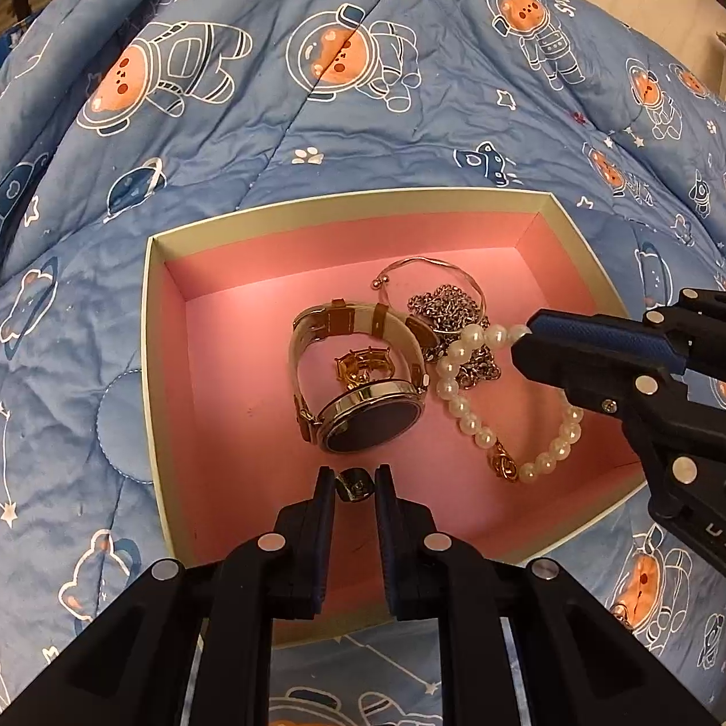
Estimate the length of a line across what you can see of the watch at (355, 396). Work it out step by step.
True span ≈ 6.2 cm
Opposite edges: (350, 452), (366, 304)
Apparent span = √((366 - 350)² + (452 - 304)²) = 149 px
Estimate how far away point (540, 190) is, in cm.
22.1
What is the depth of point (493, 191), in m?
0.142
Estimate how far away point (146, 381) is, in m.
0.094
